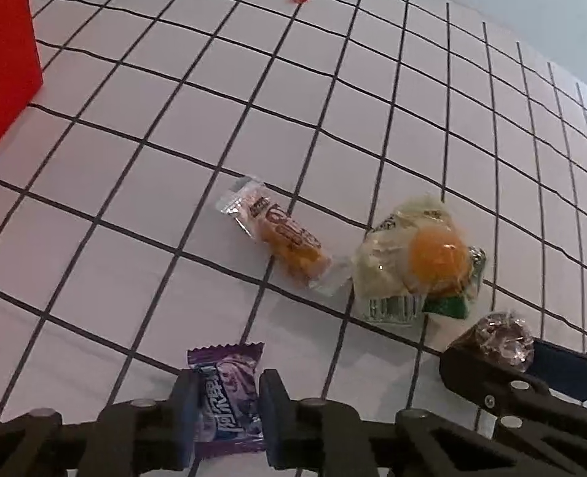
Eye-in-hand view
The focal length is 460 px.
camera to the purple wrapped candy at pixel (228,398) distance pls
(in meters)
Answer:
0.144
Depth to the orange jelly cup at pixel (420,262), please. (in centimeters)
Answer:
17.7
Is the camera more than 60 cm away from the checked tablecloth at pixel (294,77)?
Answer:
no
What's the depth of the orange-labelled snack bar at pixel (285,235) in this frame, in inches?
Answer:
7.3
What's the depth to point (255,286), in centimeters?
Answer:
18.8
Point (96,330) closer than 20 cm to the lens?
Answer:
yes
